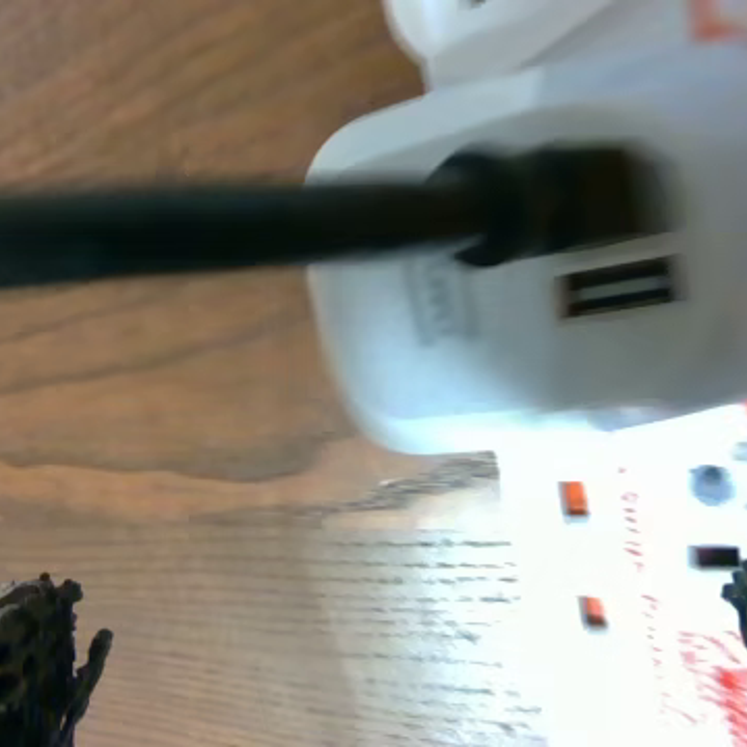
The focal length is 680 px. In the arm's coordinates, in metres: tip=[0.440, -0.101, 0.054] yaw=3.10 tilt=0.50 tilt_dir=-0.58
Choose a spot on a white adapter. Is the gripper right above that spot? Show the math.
White adapter: at (606, 339)
Going straight down, the gripper lands at: (505, 476)
Error right in the picture ≈ 0.027 m
Error up in the picture ≈ 0.041 m
Picture right, in the arm's axes = (cos(yaw), sin(yaw)) = (cos(3.10), sin(3.10)) = (-0.999, 0.042)
Picture up, in the arm's axes = (-sin(yaw), cos(yaw)) = (-0.042, -0.999)
Move = error right · picture right + error up · picture up = 0.027 · (-0.999, 0.042) + 0.041 · (-0.042, -0.999) = (-0.029, -0.040) m
New position = tip + move = (0.440, -0.101) + (-0.029, -0.040) = (0.411, -0.141) m
Length of the move = √((-0.029)² + (-0.040)²) = 0.049 m
Lined up (within 0.02 m)? 0.049 ≥ 0.02, so no
